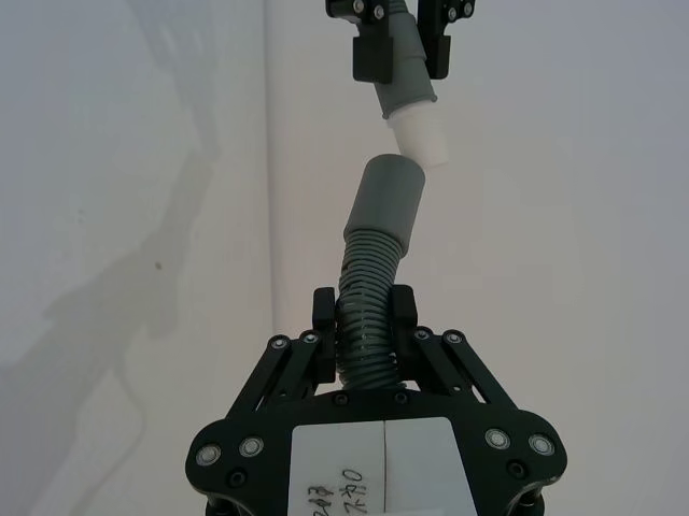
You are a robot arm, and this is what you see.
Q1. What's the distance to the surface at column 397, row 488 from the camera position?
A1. Maybe 9.3 centimetres.

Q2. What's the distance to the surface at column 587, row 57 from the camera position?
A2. Maybe 41.4 centimetres.

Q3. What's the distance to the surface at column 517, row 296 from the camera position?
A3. Maybe 40.4 centimetres.

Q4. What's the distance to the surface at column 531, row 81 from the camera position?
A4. Maybe 42.0 centimetres.

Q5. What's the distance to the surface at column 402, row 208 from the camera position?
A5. Maybe 17.7 centimetres.

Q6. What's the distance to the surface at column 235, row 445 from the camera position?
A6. Maybe 10.2 centimetres.

